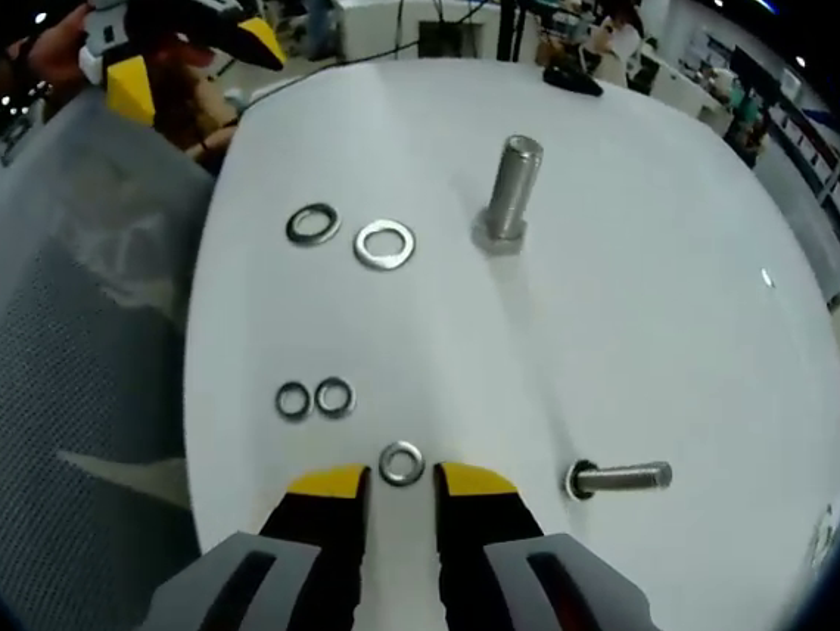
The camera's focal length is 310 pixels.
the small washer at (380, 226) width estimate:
0.034 m
